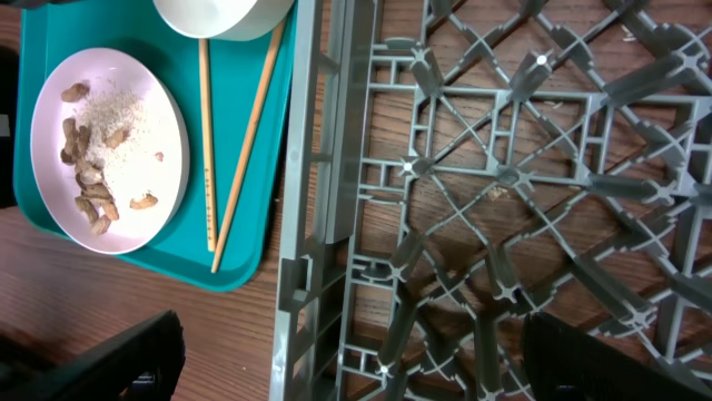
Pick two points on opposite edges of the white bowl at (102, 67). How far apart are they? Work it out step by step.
Physical size ≈ 18.6 cm
Edge pixels: (110, 49), (110, 253)
Size in pixels = 253 − 49 = 204 px
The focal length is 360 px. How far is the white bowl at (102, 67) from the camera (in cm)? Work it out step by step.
Distance = focal length × physical size / size in pixels = 360 × 18.6 / 204 = 32.8 cm
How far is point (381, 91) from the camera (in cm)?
26.5
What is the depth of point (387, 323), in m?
0.278
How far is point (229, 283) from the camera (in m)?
0.303
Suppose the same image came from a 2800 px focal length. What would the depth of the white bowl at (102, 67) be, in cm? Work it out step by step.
Distance = focal length × physical size / size in pixels = 2800 × 18.6 / 204 = 255.3 cm
